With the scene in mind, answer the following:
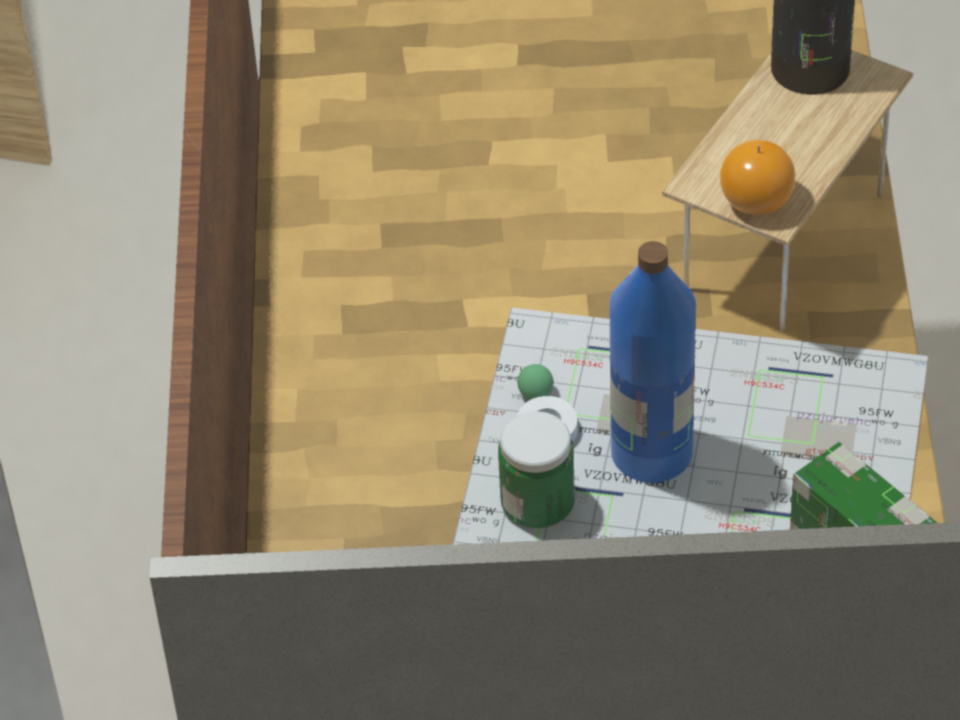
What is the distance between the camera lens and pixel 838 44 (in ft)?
11.03

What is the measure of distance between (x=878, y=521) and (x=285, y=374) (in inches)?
29.49

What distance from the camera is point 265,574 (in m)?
2.49

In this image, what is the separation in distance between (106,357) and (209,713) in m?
2.07

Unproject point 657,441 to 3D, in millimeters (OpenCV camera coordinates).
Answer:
(185, 85, 3228)

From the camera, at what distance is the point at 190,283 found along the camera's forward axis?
3066 millimetres

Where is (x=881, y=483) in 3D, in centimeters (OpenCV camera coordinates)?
(39.0, 12.0, 300.3)

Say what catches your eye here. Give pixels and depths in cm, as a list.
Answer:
- jar [536,470]: 317.1 cm
- ball [535,381]: 333.2 cm

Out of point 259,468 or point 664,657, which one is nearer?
point 664,657

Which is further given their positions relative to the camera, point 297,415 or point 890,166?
point 890,166

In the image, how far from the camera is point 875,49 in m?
5.04

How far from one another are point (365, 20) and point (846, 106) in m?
0.68

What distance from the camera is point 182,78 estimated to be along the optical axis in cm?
505.5

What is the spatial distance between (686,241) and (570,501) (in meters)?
0.35

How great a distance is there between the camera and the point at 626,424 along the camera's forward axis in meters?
3.22

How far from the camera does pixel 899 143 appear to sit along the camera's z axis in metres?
4.89

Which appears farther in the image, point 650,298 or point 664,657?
point 650,298

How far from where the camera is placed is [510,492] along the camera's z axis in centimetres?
321.1
